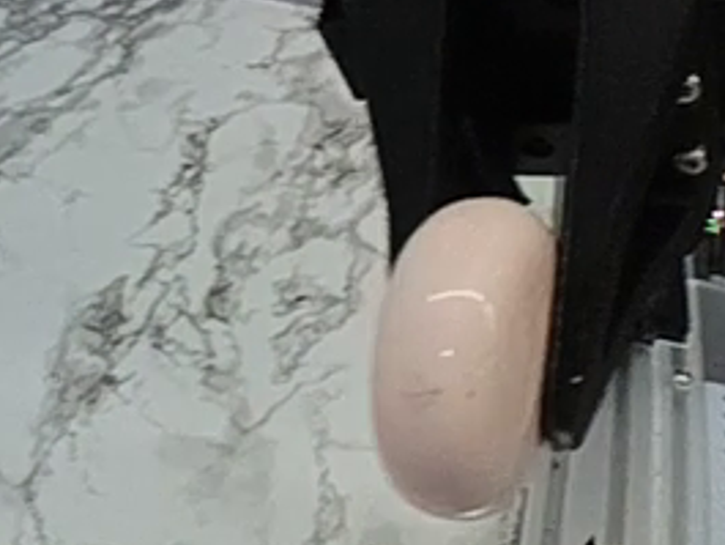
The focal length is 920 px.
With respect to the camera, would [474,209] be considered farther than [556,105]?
No

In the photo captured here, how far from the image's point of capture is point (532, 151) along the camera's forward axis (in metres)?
0.20

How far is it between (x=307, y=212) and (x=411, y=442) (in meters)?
0.38

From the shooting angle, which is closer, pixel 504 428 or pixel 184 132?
pixel 504 428

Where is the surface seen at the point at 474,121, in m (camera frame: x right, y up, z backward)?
(0.023, 0.029, -0.182)

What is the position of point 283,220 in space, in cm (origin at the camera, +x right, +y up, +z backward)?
(-4.3, 2.8, -50.0)

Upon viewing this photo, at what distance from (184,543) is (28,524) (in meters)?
0.07

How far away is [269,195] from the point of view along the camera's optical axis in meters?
0.51

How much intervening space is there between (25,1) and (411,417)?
604mm

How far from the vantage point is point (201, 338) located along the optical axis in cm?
43.8

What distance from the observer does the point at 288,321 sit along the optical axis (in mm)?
452

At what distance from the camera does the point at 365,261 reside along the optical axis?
48.6 centimetres

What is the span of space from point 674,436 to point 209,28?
40.9 centimetres

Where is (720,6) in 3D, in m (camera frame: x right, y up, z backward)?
(0.067, 0.046, -0.157)

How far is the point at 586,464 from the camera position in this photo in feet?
1.38

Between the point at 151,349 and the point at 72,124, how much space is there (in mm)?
183

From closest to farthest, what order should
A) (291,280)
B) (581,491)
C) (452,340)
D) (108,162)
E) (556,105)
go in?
(452,340)
(556,105)
(581,491)
(291,280)
(108,162)

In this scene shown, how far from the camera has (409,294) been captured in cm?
13.5

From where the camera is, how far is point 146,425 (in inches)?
15.69

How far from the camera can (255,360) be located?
43.3 centimetres

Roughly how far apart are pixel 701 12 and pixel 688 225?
4.4 centimetres

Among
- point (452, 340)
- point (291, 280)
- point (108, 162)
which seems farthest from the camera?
point (108, 162)

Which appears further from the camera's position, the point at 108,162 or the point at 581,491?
the point at 108,162
